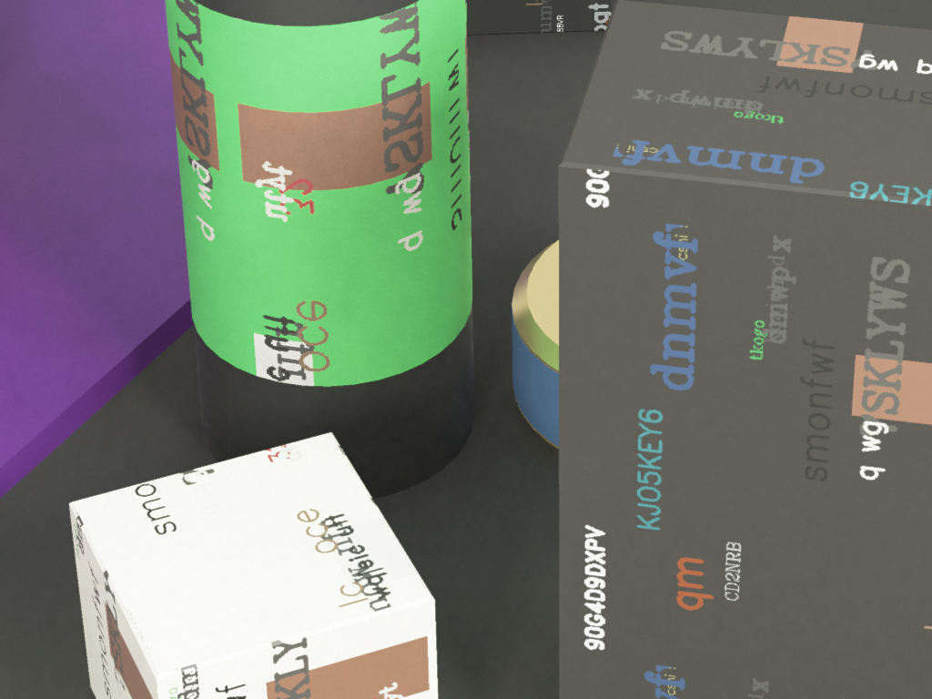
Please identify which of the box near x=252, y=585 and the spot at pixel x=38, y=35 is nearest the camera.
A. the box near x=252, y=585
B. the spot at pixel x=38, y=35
A
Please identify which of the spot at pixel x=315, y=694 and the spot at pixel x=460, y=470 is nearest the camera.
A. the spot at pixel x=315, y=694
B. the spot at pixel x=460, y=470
A
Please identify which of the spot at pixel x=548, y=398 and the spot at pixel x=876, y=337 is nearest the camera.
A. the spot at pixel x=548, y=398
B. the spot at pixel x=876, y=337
B
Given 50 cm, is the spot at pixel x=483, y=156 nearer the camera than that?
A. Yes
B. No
B
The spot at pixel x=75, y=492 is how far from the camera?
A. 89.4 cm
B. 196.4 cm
A
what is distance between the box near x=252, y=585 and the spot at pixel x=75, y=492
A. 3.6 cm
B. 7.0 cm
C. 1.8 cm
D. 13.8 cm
D
